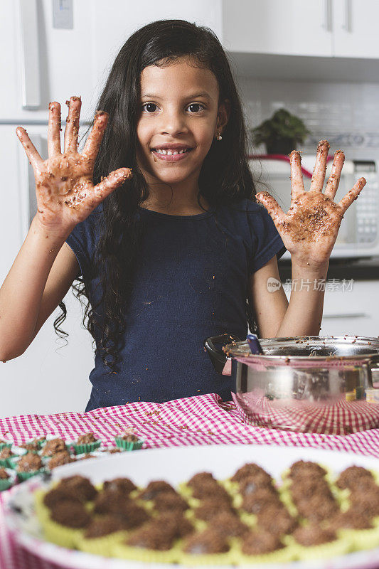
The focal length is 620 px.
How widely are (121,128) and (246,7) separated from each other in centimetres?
131

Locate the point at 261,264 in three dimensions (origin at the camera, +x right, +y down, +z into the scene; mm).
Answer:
(148, -42, 1269)

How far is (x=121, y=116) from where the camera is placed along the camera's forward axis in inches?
43.3

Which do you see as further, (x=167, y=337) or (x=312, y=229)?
(x=167, y=337)

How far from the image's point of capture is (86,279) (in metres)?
1.17

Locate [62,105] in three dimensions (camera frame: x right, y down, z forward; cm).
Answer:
(-38, -54, 185)

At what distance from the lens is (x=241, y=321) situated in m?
1.22

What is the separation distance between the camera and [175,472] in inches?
19.3

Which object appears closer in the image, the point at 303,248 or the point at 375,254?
the point at 303,248

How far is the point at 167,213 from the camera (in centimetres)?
123

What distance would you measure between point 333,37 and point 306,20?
0.13 metres

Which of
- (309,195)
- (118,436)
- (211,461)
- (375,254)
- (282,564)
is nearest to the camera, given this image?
(282,564)

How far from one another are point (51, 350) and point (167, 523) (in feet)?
4.88

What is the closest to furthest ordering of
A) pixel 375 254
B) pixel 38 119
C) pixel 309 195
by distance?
pixel 309 195, pixel 38 119, pixel 375 254

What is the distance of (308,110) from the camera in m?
2.68

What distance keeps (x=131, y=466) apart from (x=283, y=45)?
2056mm

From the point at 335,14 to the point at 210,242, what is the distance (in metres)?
1.50

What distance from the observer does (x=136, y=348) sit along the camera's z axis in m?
1.12

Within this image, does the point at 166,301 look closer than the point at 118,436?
No

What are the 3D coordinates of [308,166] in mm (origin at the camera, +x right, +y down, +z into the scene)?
(407, -403, 2094)

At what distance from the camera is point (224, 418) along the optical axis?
2.38ft

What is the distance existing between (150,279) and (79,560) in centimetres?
85

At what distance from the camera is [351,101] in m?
2.73
